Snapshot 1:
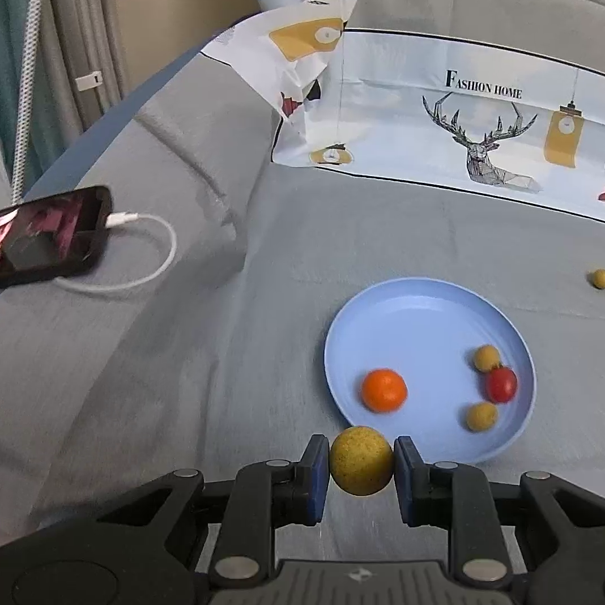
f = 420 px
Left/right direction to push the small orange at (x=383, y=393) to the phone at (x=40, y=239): left.
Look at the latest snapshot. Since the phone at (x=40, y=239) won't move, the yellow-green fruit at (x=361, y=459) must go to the left in the image to meet it.
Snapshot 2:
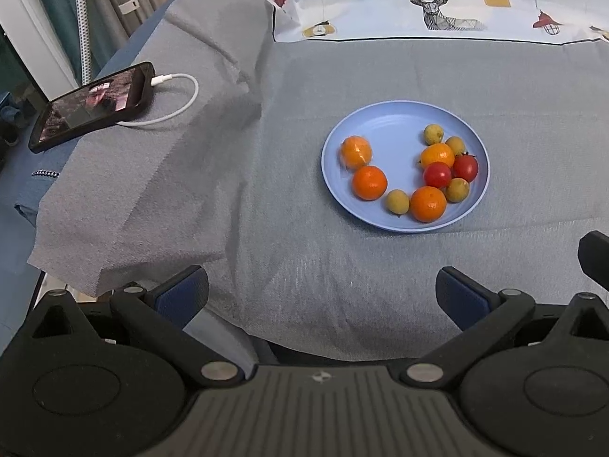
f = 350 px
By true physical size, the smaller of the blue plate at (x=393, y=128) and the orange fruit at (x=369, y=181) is the orange fruit.
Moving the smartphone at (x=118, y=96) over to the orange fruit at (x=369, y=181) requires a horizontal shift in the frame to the right.
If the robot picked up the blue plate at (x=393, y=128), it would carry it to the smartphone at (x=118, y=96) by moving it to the left in the frame.
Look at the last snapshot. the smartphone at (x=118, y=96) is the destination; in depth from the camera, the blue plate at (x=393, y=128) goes closer
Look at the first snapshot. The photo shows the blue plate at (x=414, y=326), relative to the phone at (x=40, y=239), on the right.
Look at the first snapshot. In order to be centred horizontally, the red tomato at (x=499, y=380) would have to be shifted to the left.
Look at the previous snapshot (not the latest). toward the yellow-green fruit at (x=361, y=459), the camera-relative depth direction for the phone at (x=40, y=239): closer
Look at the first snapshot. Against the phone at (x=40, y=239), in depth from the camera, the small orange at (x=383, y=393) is farther.
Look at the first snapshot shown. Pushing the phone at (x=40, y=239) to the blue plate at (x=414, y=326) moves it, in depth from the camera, farther
